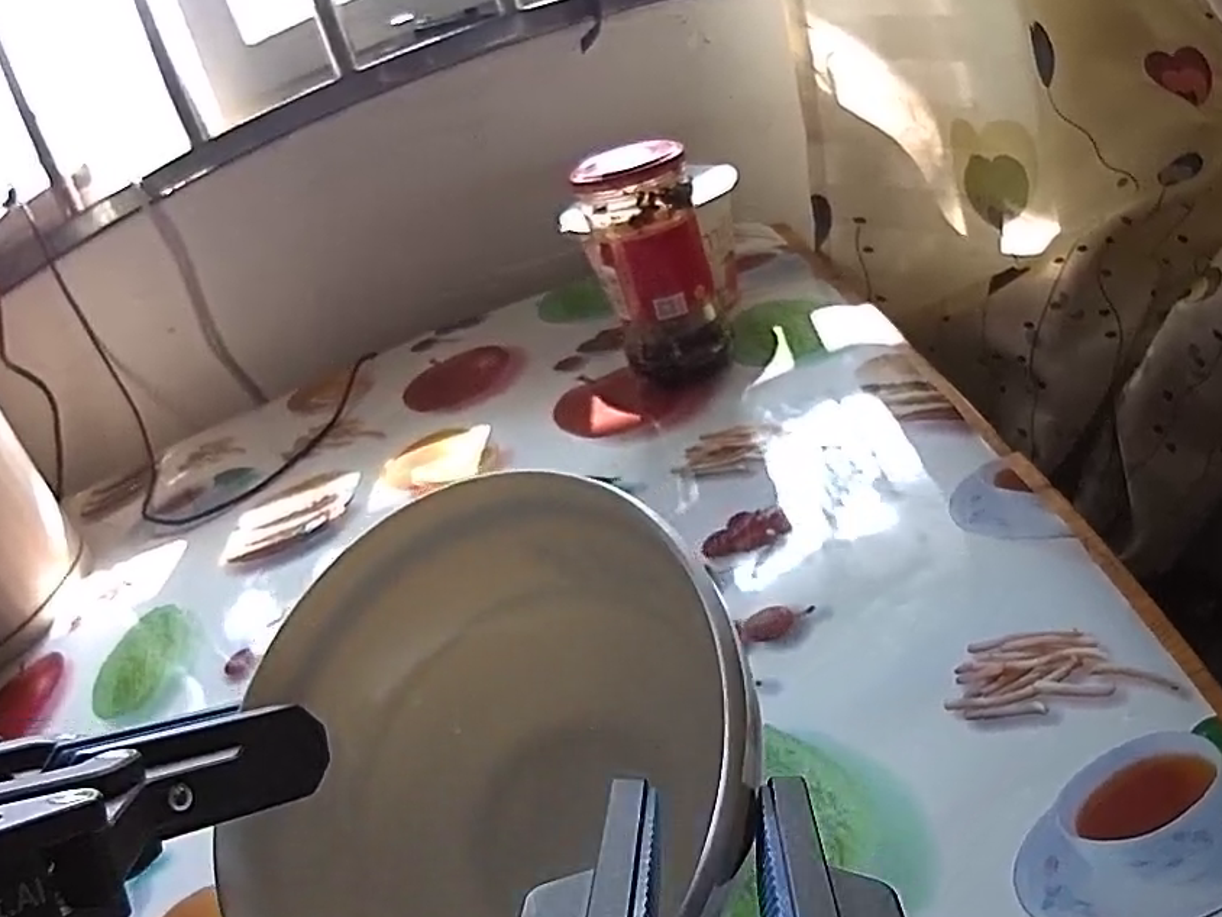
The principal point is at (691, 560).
Query: I need the 3D location of the red-lidded jar in the camera's coordinate frame (x right, y down, z forward). What is it in m?
Result: [-0.031, -0.201, 0.442]
